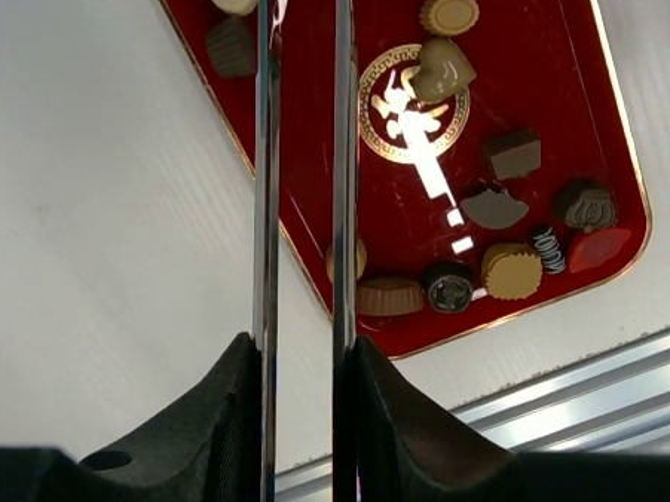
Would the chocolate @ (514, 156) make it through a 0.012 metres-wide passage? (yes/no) no
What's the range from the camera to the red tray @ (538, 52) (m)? I'd estimate 0.266 metres.
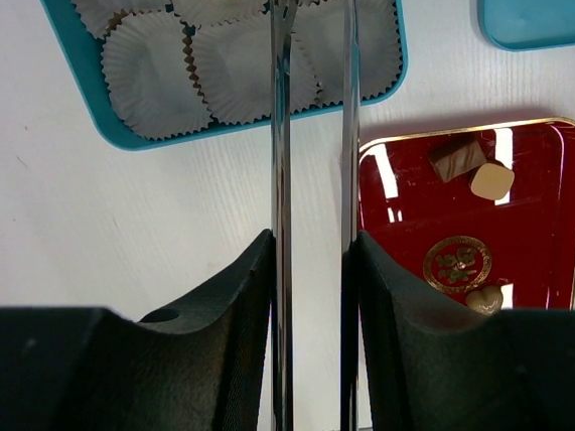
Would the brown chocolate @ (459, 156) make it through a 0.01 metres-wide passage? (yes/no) no
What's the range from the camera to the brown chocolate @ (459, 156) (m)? I'd estimate 0.271 metres.
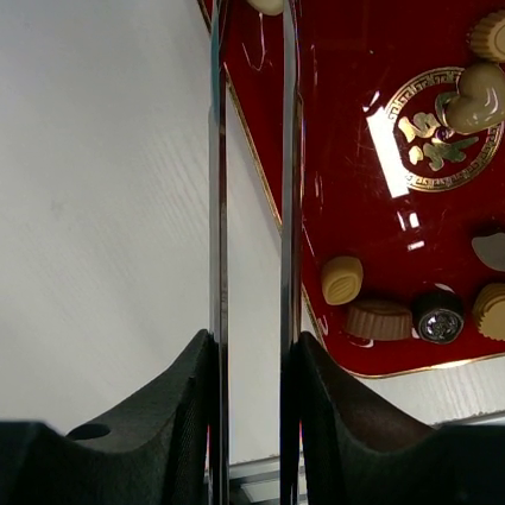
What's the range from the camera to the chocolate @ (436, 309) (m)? I'd estimate 0.241 metres.
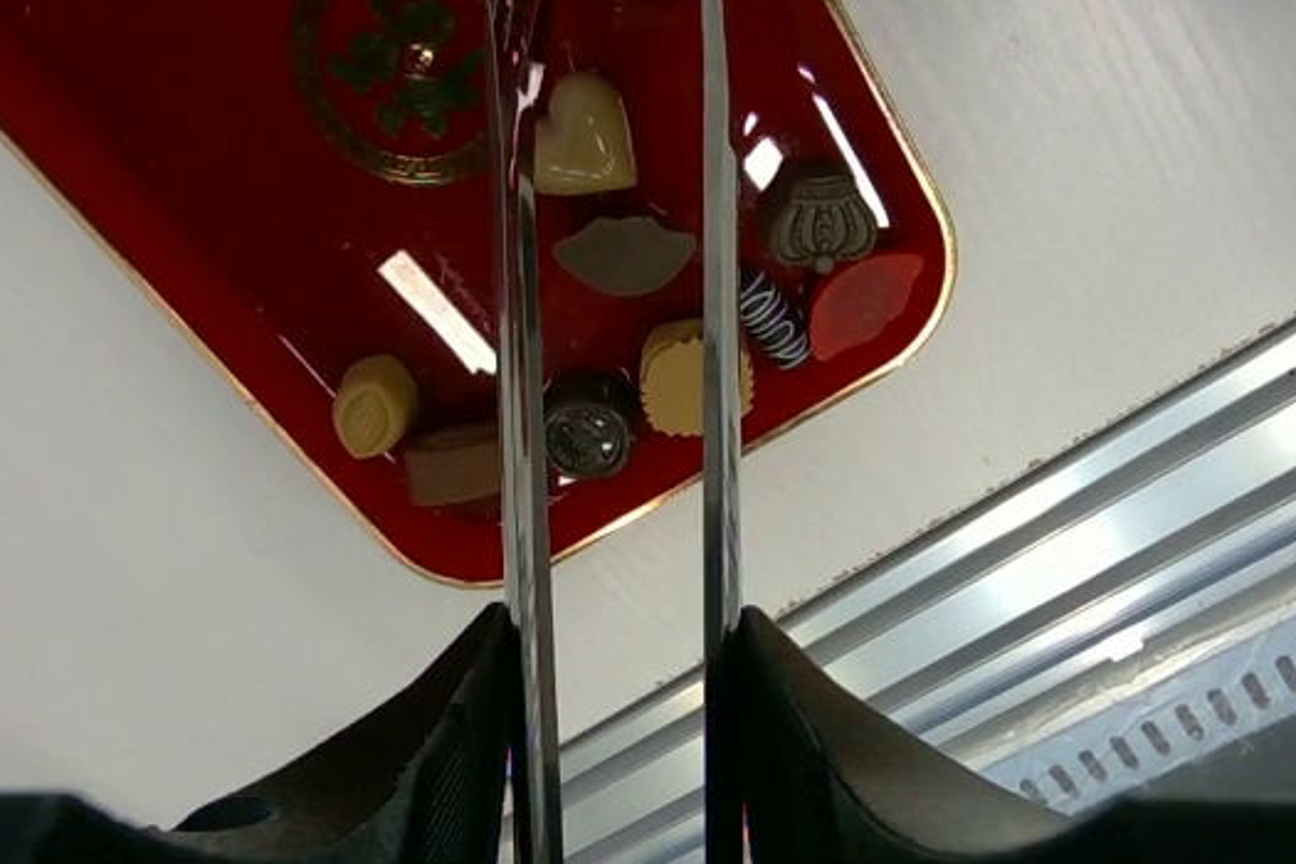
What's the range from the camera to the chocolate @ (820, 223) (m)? I'd estimate 0.221 metres.
